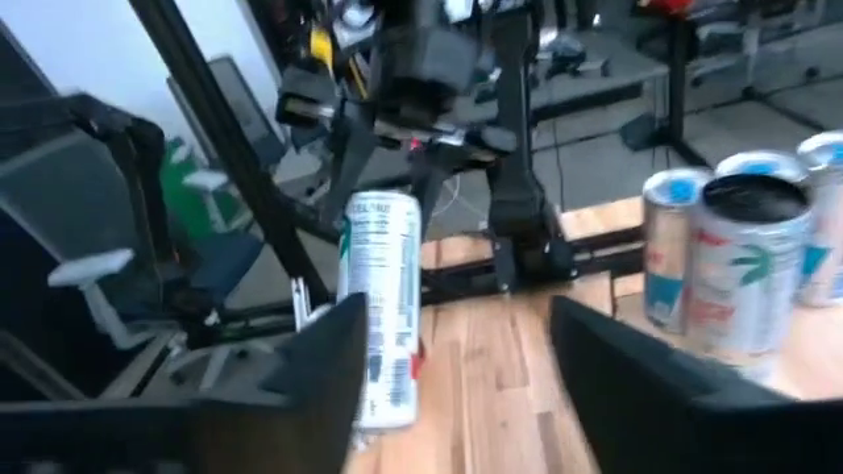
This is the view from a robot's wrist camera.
Prompt: Distance from the jaw tips to the can at x=754, y=206 along the approach axis?
Response: 14.3 centimeters.

Prompt: Should the TCP slide left or right to align with the can at x=754, y=206?
Response: Right.

